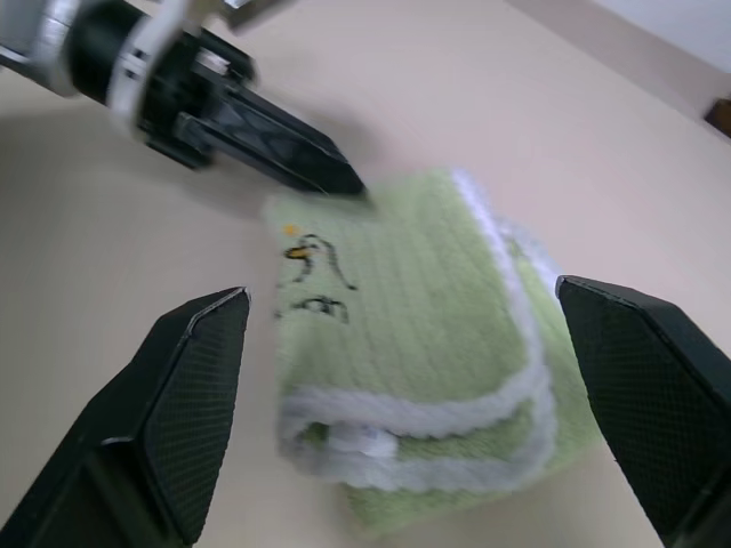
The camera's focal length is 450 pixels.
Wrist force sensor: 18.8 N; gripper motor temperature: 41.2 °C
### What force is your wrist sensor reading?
My wrist force sensor is reading 18.8 N.

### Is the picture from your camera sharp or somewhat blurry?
Somewhat blurry

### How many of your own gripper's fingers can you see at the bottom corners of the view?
Two

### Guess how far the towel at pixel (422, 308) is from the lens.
181 millimetres

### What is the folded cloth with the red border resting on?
The folded cloth's border is whitish-grey, not red, and it is resting on a plain pale surface.

